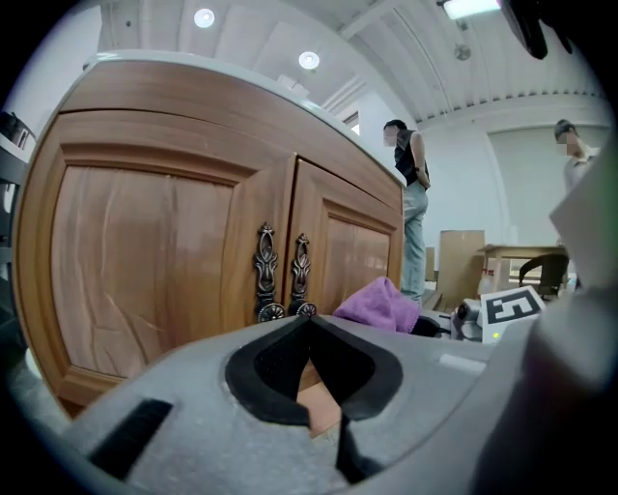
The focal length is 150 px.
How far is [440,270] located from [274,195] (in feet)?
7.817

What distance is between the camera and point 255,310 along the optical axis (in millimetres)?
115

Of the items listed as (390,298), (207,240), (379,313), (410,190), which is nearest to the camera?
(207,240)

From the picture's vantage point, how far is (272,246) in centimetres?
12.0

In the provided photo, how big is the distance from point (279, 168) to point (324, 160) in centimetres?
6.6

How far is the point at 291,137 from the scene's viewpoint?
5.27 inches

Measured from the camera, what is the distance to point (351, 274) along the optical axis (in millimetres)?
202

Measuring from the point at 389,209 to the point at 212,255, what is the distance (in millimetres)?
289

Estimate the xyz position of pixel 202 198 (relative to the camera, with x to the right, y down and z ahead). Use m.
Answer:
(-0.083, -0.036, 0.097)

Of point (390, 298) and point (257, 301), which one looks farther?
point (390, 298)

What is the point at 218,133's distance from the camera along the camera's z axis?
0.306 feet

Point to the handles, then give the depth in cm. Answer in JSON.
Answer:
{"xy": [265, 275], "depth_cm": 11.7}

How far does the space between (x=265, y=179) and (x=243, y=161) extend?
2.4 centimetres

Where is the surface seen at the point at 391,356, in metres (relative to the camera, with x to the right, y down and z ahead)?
(0.034, 0.046, 0.047)

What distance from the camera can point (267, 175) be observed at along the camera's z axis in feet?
0.397

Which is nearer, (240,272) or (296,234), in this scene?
(240,272)

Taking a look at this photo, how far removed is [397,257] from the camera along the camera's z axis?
0.281 metres

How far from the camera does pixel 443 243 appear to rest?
161.3 cm
